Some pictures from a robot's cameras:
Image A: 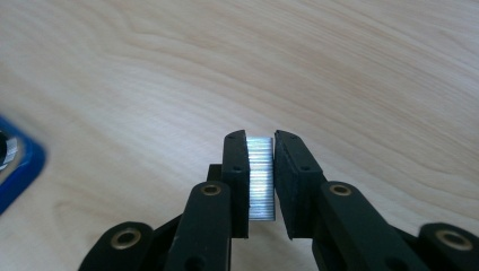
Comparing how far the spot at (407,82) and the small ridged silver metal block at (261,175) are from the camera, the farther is the spot at (407,82).
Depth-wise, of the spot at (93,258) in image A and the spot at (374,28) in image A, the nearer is the spot at (93,258) in image A.
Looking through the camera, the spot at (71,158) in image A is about 14.4 centimetres away.
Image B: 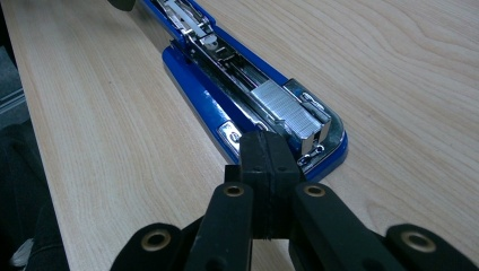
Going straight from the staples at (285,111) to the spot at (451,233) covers 8.9 centimetres.
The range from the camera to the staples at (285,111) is 10.7 centimetres.
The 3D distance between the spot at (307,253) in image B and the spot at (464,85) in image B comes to 14.9 centimetres.
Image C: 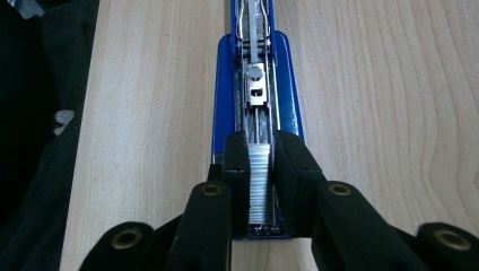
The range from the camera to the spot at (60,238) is 22.2 centimetres.
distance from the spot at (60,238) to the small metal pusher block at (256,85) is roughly 22.9 centimetres
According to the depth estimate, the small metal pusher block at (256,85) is 13.6 centimetres from the camera.
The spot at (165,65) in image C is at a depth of 17.9 centimetres.
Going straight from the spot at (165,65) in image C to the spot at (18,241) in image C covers 20.3 centimetres.
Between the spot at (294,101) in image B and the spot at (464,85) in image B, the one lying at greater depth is the spot at (464,85) in image B.
